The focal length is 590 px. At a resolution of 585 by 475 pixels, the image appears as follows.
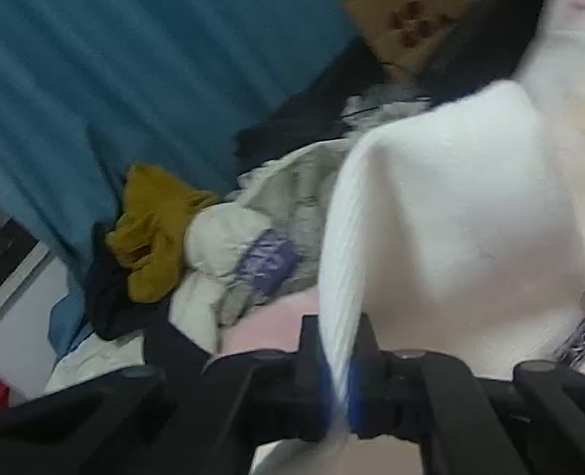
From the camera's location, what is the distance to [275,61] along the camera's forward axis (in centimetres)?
151.0

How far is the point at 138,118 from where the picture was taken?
1.421 metres

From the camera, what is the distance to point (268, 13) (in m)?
1.485

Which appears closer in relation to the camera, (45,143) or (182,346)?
(182,346)

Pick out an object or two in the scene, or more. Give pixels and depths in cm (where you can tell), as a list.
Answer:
- white sock [439, 234]
- paper bag [398, 9]: 133.4 cm

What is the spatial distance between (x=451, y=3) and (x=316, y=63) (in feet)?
1.339

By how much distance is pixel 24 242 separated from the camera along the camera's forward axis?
149.3cm

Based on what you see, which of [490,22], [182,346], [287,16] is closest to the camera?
[490,22]

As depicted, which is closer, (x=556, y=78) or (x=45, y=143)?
(x=556, y=78)

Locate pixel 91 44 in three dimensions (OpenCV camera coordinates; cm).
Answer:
(-50.3, -46.7, 135.5)

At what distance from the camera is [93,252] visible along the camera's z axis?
131.4 cm

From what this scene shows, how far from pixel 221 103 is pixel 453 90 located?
2.430 ft

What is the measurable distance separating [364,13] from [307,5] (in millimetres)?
227

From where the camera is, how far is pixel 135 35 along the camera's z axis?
1392 millimetres

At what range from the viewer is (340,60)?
153.8cm

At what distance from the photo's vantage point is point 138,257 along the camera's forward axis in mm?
1187

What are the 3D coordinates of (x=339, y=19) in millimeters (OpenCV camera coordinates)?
(124, -598, 1551)

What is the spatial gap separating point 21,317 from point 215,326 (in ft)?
2.289
